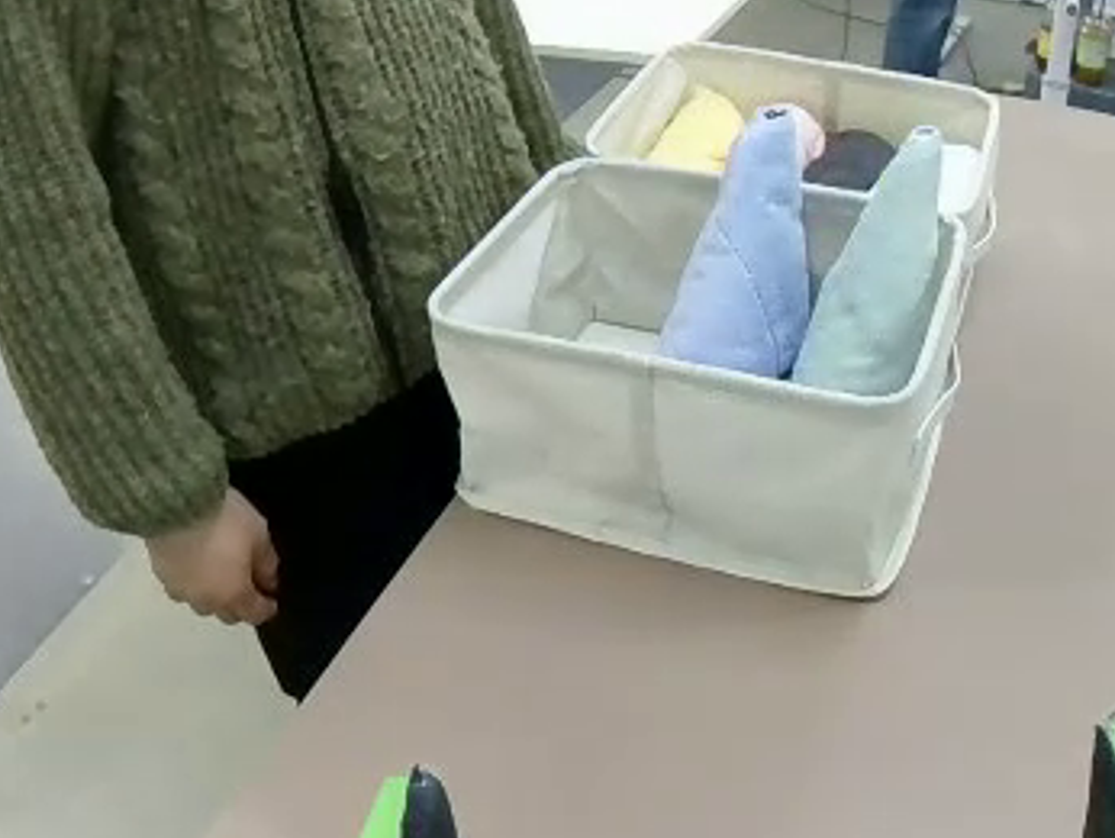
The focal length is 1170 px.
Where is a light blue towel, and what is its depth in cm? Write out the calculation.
Position in the image: (742, 301)
Endpoints: (706, 225), (806, 263)
Apparent size = sqrt((806 - 706)^2 + (263 - 225)^2) = 107 px
True size: about 6.4 cm
Depth = focal length * true size / apparent size = 1170 * 6.4 / 107 = 70.0 cm
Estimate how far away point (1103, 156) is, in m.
1.078
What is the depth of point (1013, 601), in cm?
65.2
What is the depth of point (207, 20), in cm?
57.2
